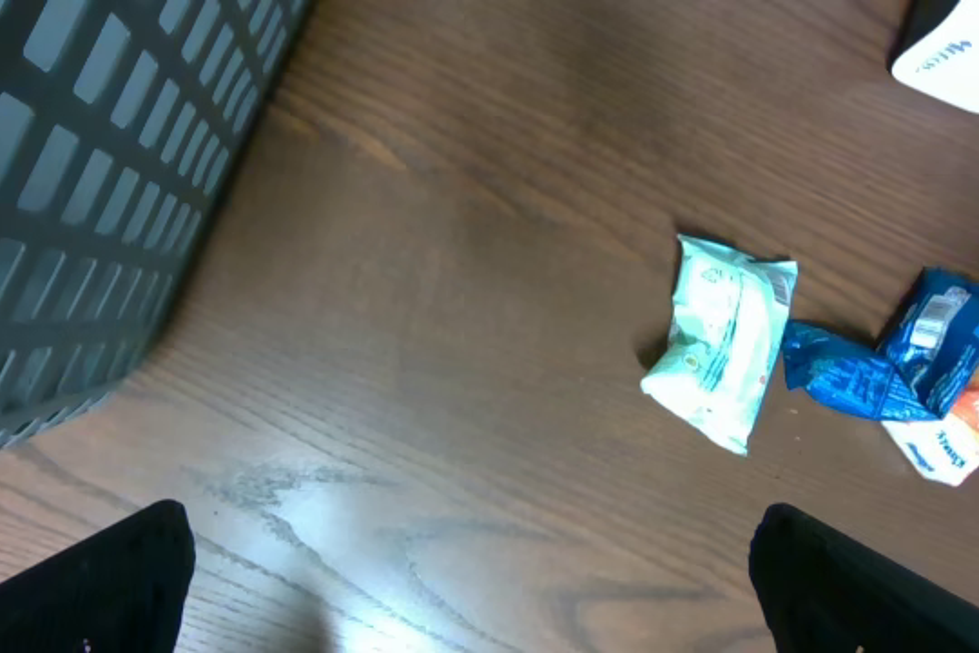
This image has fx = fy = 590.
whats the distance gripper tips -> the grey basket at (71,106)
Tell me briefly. approx 17.5 centimetres
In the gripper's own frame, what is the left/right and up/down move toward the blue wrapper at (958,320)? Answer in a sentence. Shift 30.0 centimetres right and 8.0 centimetres down.
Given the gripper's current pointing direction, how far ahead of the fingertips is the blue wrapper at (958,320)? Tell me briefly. Approximately 25.2 centimetres.
